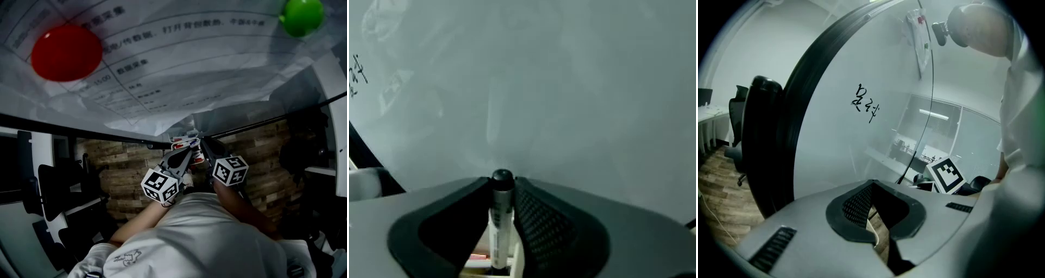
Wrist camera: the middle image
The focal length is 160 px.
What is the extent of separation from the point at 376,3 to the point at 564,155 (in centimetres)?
17.4

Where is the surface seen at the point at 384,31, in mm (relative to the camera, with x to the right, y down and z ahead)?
(-99, -72, 76)

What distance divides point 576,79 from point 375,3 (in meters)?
0.151

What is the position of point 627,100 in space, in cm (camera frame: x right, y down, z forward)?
(6.0, -1.9, 8.4)

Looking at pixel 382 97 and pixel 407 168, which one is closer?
pixel 382 97

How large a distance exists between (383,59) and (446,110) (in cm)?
6.7

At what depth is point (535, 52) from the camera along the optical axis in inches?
3.04

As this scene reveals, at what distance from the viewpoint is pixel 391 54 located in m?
0.085

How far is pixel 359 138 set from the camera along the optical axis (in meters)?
0.139

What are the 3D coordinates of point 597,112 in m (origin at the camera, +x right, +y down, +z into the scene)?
(0.043, -0.014, 0.090)

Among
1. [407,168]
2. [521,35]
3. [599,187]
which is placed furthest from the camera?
[407,168]

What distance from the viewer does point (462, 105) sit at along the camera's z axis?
99 mm

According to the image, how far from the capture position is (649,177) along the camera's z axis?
111 mm

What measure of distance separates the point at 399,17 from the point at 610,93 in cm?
14.2

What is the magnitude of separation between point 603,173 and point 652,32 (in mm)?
92

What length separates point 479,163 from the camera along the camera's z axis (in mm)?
122

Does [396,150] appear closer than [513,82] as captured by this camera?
No

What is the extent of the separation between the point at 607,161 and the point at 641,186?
0.139 feet

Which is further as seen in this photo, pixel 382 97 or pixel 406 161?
pixel 406 161

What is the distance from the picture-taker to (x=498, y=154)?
115 mm

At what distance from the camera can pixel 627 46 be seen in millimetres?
69

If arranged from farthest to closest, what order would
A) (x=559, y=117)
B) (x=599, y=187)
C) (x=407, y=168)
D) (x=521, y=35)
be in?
(x=407, y=168) → (x=599, y=187) → (x=559, y=117) → (x=521, y=35)

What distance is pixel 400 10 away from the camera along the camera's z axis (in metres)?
0.068
